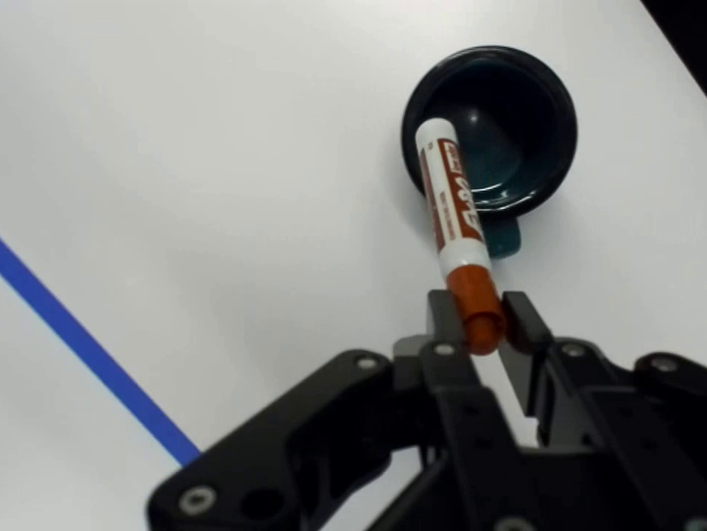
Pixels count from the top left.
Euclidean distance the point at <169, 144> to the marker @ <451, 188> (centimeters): 29
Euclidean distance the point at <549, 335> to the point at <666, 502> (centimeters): 6
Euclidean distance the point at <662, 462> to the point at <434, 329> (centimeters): 7
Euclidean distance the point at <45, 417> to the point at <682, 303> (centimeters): 55
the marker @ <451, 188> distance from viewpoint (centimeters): 21
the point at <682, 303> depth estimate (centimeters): 41
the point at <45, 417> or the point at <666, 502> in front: point at <666, 502>
